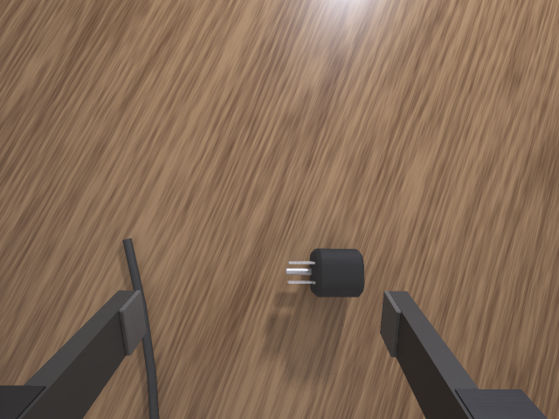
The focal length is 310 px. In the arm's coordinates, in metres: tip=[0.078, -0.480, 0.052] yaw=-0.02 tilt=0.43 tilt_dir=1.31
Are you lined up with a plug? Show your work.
Plug: pixel (333, 272)
Going straight down, the gripper lands at: (257, 291)
Error right in the image ≈ 0.047 m
Error up in the image ≈ 0.015 m
Image right, in the arm's axes = (cos(yaw), sin(yaw)) = (cos(-0.02), sin(-0.02)) = (1.000, -0.020)
Image up, in the arm's axes = (-sin(yaw), cos(yaw)) = (0.020, 1.000)
Move = error right × image right + error up × image up = 0.047 × (1.000, -0.020) + 0.015 × (0.020, 1.000) = (0.047, 0.014) m
Target = tip + move = (0.078, -0.480) + (0.047, 0.014) = (0.125, -0.466) m
Distance to move = √(0.047² + 0.014²) = 0.049 m
Lined up (within 0.02 m)? 0.049 ≥ 0.02, so no
